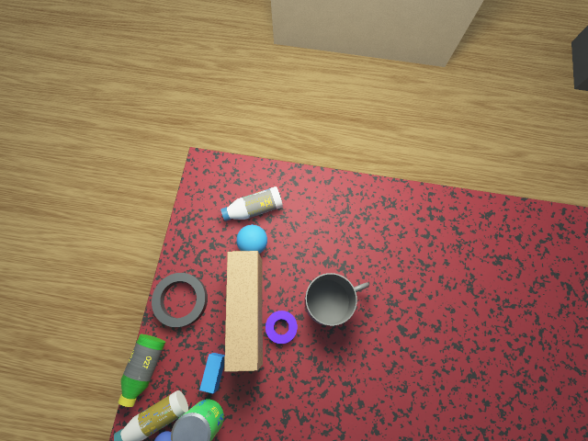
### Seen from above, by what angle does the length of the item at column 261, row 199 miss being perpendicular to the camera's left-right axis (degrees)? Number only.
71

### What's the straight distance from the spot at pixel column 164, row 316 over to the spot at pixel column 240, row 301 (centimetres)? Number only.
19

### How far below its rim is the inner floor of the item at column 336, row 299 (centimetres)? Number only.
9

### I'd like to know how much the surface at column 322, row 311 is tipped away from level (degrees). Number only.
0

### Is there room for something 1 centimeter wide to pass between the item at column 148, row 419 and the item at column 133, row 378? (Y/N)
Y

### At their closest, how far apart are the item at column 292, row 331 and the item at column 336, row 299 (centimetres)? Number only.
3

